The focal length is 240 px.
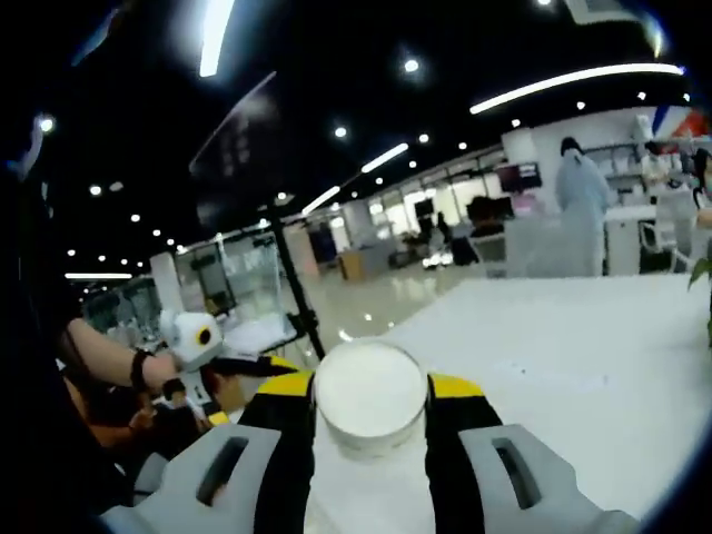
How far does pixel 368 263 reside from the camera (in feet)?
17.55

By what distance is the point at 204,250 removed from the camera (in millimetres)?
4879

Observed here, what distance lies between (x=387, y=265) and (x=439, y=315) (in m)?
4.64

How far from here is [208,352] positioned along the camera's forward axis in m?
0.25

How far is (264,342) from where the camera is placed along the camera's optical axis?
1.977 ft

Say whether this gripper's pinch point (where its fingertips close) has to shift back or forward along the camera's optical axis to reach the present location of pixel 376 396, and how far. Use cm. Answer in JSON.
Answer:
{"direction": "back", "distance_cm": 3.7}

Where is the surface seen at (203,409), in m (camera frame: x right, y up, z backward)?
(-0.185, -0.155, -0.181)

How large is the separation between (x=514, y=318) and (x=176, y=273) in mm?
6662

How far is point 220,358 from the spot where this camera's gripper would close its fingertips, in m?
0.27

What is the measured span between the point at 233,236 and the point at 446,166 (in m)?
5.46

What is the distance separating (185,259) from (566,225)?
673.9 cm

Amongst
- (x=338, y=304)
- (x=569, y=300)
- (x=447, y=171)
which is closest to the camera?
(x=569, y=300)

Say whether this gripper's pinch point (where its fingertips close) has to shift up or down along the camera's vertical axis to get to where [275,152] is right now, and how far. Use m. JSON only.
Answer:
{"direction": "up", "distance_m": 0.345}

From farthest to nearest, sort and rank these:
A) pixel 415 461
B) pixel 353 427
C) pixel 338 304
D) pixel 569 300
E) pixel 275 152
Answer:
pixel 338 304 → pixel 569 300 → pixel 275 152 → pixel 415 461 → pixel 353 427

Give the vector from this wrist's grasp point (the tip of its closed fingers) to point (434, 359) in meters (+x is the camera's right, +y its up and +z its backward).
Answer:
(0.161, -0.176, -0.442)

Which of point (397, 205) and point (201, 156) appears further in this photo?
point (397, 205)

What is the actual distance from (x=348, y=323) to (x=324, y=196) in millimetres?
3055

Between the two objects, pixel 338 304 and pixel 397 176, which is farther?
pixel 397 176

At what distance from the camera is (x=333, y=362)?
103mm

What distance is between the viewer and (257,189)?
563 millimetres

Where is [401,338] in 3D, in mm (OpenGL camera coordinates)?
(107, -221, -747)

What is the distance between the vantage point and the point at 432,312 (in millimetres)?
883

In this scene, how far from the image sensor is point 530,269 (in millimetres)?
871

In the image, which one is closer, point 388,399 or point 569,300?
point 388,399

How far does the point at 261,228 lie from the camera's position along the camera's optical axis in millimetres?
5610

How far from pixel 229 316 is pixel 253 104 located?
70.32 inches

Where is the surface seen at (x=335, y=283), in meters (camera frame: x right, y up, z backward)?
(-0.781, -0.283, -5.596)
